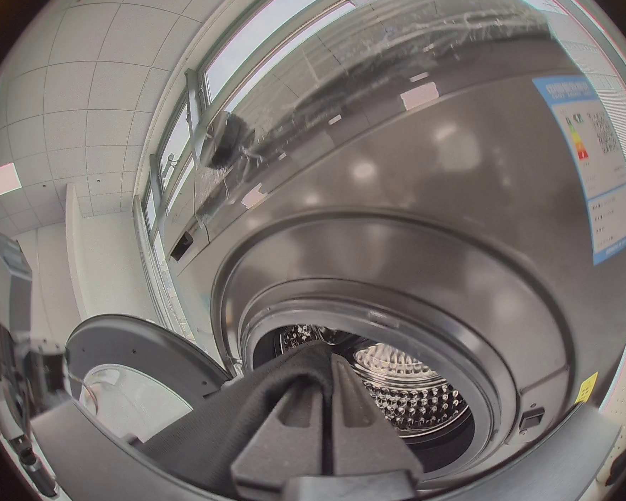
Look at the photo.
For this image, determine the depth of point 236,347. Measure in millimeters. About 248 mm.
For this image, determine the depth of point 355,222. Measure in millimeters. About 112 mm.
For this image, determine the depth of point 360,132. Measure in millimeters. About 94 mm.
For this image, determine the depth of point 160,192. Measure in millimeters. About 2176 mm.
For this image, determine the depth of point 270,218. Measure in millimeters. About 144 mm.
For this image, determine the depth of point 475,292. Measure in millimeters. About 81 mm.
